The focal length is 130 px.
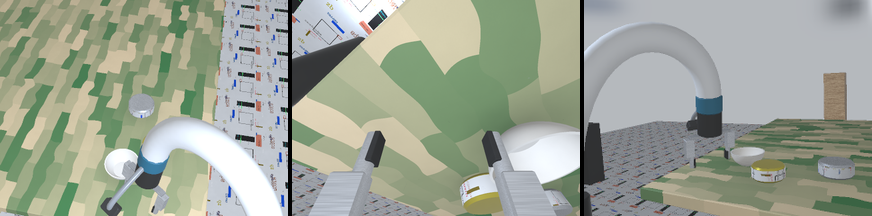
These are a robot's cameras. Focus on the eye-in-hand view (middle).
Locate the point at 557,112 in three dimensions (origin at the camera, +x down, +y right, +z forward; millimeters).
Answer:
(5, 134, 142)

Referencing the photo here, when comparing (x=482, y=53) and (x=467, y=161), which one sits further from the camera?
(x=467, y=161)

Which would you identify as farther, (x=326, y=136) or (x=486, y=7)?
(x=326, y=136)

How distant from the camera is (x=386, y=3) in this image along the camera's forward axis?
1.977 ft

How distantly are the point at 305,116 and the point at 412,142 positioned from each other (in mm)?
107

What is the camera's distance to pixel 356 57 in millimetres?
95

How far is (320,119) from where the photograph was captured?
0.13 meters

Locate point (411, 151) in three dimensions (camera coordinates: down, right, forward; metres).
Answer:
(0.056, -0.032, 0.165)

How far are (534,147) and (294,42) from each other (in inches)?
42.35

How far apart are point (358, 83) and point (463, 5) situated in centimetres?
9.6

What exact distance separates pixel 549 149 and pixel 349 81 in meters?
0.23

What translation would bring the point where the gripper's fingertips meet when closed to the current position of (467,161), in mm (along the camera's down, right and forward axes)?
(52, 48, 64)

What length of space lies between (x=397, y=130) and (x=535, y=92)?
0.15 meters

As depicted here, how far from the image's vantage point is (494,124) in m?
0.15

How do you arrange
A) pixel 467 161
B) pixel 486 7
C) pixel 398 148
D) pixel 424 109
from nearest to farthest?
1. pixel 486 7
2. pixel 424 109
3. pixel 398 148
4. pixel 467 161

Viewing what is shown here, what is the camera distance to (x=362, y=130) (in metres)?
0.14

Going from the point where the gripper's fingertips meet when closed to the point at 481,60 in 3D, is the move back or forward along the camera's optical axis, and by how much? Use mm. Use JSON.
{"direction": "back", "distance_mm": 22}

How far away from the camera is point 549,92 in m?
0.12

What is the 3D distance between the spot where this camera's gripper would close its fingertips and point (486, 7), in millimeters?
106

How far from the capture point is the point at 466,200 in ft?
0.65

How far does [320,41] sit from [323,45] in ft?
0.07

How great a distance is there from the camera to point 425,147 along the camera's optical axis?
0.533ft

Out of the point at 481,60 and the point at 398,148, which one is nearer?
the point at 481,60

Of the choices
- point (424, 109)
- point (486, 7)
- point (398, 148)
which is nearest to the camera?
point (486, 7)

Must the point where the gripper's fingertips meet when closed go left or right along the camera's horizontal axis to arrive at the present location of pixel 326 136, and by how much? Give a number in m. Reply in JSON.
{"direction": "left", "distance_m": 0.117}

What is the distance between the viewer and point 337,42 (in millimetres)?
682

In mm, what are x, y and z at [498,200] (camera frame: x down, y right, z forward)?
(139, 94, 192)
